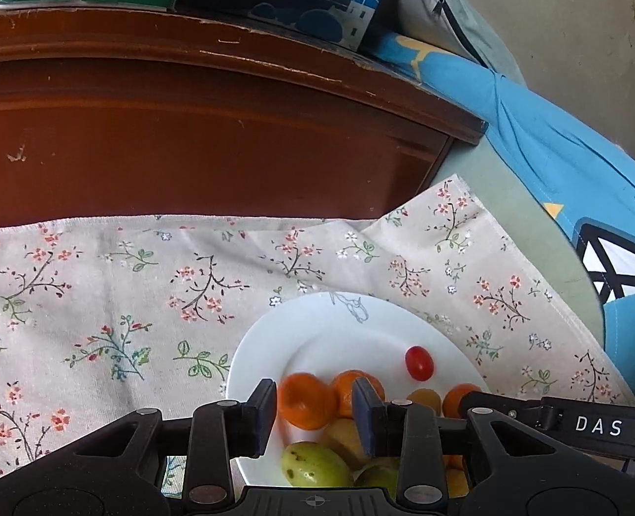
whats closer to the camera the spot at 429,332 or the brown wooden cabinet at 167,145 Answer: the brown wooden cabinet at 167,145
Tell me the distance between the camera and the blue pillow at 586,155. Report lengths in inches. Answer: 9.9 inches
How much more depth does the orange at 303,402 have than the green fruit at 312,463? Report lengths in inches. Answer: 1.1 inches
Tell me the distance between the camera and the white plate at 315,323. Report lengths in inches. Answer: 9.9 inches
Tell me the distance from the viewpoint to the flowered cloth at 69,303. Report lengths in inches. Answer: 7.6 inches
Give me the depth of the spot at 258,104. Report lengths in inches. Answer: 9.5 inches
